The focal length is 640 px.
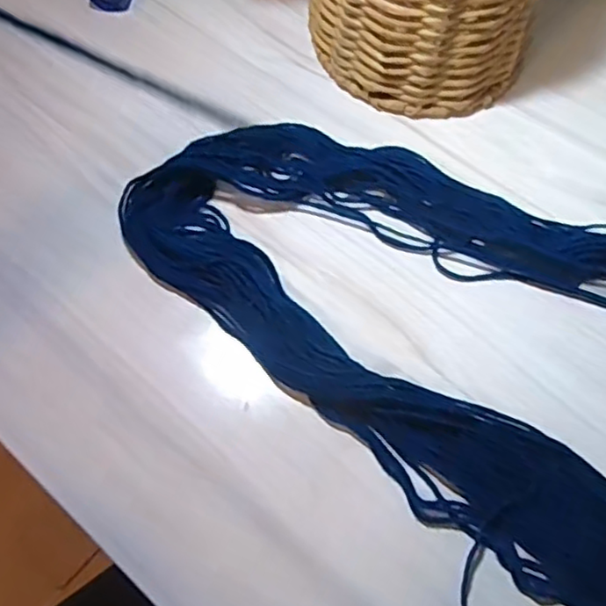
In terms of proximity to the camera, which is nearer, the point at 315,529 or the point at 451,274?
the point at 315,529

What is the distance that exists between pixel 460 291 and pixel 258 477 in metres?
0.151

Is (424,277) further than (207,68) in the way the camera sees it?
No

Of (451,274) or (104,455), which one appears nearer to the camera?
(104,455)

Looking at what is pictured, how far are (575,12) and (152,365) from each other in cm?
37.7

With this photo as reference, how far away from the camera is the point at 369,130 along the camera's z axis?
1.323 ft

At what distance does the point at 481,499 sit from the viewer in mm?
307

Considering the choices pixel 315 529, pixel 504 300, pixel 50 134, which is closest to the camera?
pixel 315 529

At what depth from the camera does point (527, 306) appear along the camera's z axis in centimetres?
35.4

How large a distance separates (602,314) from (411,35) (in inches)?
7.50

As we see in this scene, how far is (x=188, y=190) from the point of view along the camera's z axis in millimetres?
371

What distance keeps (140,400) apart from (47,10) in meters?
0.301

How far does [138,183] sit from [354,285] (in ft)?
0.450

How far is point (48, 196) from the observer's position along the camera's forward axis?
1.267 feet

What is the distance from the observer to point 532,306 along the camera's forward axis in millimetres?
354

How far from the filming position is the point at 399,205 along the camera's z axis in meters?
0.378

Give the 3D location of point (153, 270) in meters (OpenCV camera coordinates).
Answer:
(-0.085, -0.019, 0.360)

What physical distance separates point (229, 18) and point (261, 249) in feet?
0.648

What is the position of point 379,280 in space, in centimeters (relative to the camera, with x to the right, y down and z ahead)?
(4.3, -1.3, 36.2)

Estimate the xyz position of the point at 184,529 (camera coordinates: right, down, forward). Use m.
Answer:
(-0.057, 0.108, 0.304)

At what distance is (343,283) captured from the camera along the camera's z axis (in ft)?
1.181

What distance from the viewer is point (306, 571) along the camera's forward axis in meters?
0.299

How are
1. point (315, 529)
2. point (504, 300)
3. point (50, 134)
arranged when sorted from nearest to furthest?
point (315, 529) < point (504, 300) < point (50, 134)
